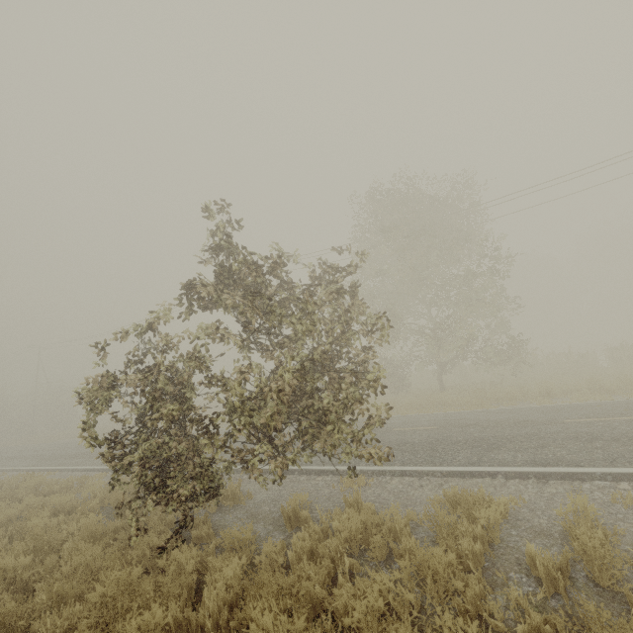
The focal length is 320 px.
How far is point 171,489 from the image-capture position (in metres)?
5.30

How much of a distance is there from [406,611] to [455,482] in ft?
12.1

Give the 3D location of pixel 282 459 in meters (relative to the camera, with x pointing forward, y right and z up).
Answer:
(5.07, -0.55, -2.29)

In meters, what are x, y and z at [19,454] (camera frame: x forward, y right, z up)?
(21.64, -20.32, -9.43)

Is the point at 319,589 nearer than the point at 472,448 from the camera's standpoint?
Yes

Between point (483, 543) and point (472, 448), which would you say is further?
point (472, 448)

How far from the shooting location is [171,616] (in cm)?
370

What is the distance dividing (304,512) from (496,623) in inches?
126

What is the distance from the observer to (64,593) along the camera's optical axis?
423 cm

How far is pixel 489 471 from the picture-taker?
21.6 feet

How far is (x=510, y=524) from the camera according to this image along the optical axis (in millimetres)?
4773

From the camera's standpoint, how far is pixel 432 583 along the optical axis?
3.56 metres

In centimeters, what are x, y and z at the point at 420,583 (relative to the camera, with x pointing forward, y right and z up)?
(356, 117, -300)

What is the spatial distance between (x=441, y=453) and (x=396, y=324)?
38.5ft

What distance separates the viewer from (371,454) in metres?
5.07

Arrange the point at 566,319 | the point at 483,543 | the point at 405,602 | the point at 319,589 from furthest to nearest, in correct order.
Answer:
the point at 566,319 > the point at 483,543 > the point at 319,589 > the point at 405,602

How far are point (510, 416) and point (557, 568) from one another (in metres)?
8.04

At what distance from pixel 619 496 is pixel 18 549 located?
10.5 metres

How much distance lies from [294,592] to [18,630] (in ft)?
11.9

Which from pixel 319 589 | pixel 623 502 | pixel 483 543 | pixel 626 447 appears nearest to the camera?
pixel 319 589

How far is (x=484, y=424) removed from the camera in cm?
994
